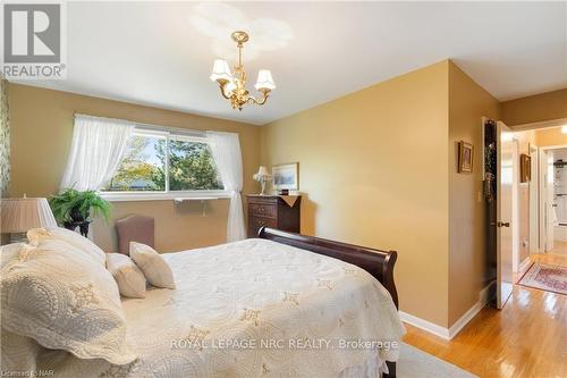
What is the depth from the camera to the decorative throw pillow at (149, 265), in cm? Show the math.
Opposite edges: (135, 241), (168, 289)
Physical span across the line of sight ≈ 33.8 cm
Span in pixels = √((168 - 135)² + (289 - 241)²) = 58 px
Focal length ≈ 260 px
Depth = focal length · physical span / span in pixels = 260 · 33.8 / 58 = 151.5 cm
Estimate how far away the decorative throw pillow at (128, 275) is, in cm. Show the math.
Opposite edges: (115, 252), (139, 298)
Physical span across the line of sight ≈ 27.2 cm
Span in pixels = √((139 - 115)² + (298 - 252)²) = 52 px
Depth = focal length · physical span / span in pixels = 260 · 27.2 / 52 = 136.0 cm
